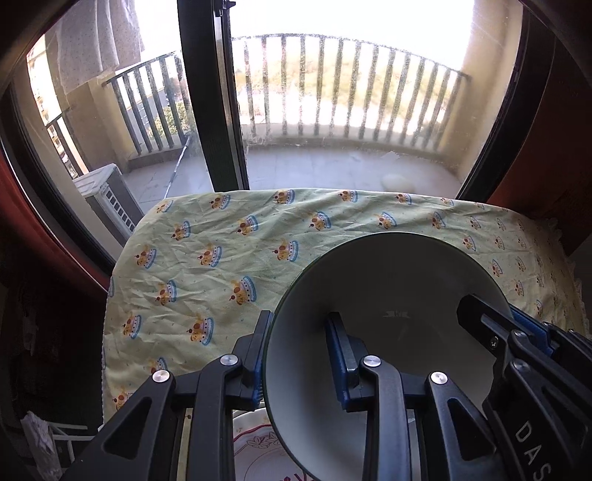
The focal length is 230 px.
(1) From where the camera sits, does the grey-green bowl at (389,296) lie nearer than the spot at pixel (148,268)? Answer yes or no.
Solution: Yes
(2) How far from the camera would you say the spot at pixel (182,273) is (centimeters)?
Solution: 30.6
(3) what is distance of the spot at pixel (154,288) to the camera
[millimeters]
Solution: 289
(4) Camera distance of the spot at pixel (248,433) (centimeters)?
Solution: 16.2
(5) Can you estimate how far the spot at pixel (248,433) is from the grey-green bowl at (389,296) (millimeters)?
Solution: 178
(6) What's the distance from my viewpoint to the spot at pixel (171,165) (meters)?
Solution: 1.712
